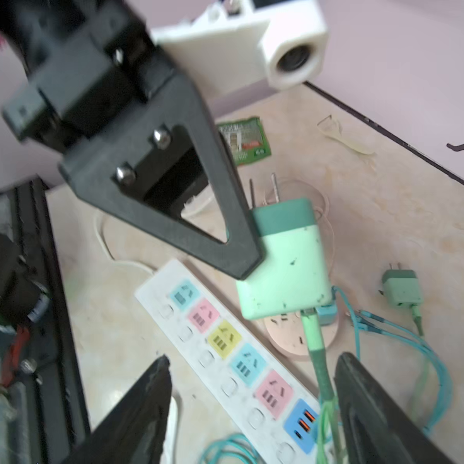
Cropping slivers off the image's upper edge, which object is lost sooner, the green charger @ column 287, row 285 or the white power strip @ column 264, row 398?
the green charger
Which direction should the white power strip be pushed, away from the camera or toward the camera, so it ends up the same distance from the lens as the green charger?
toward the camera
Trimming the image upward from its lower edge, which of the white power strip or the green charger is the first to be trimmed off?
the white power strip
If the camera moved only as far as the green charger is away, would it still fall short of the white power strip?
yes
